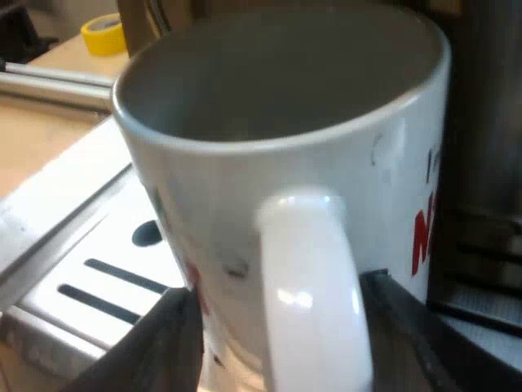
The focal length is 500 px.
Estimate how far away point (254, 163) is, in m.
0.098
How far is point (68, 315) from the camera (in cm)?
20.2
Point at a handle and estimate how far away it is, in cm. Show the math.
Pixel: (314, 309)
Endpoints: (264, 296), (359, 287)
Span in pixels = √((359 - 264)² + (296 - 287)²) = 95 px
Real span ≈ 1.7 cm
Depth = focal length × real span / span in pixels = 500 × 1.7 / 95 = 8.9 cm
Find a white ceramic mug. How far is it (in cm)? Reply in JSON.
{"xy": [325, 175], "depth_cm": 10.2}
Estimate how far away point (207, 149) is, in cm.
9.9
